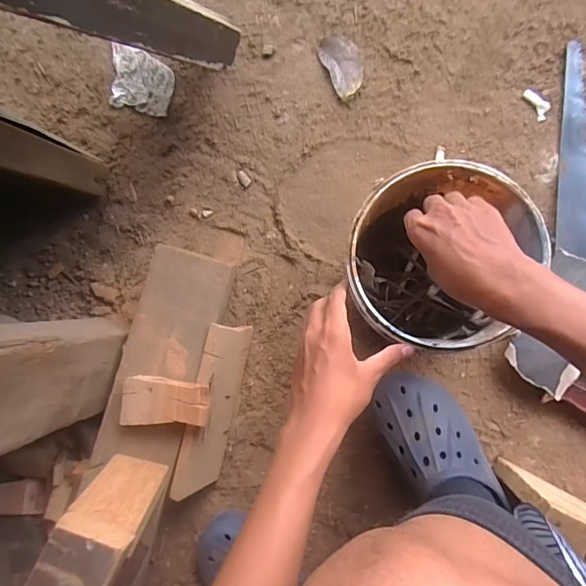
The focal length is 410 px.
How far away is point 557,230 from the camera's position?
21.41 inches

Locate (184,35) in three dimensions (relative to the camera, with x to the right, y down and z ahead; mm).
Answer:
(-121, -285, 460)

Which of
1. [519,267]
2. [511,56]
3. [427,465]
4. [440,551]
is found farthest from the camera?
[511,56]

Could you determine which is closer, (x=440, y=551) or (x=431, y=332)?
(x=440, y=551)

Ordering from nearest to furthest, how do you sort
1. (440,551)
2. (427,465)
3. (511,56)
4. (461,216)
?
1. (440,551)
2. (461,216)
3. (427,465)
4. (511,56)

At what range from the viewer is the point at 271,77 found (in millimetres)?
611

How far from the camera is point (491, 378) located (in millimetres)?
559

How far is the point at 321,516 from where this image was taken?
0.566 metres

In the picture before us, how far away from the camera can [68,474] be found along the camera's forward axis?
1.890 feet

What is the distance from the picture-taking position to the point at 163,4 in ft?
1.369

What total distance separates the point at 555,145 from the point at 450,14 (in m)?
0.231

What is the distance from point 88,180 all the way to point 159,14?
262 mm

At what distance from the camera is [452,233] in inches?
13.62

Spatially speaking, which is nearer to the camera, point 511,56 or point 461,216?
point 461,216

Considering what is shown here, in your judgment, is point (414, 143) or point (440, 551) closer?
point (440, 551)

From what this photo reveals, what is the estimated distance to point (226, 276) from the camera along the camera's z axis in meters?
0.535

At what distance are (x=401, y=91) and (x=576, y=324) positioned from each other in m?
0.429

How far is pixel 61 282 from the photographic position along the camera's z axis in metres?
0.648

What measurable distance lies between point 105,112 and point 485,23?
0.569m

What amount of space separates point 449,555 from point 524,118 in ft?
1.903

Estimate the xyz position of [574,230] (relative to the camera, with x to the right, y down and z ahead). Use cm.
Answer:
(36.7, -8.2, 54.0)

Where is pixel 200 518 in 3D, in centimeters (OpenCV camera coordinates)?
(-13.3, 32.4, 59.7)
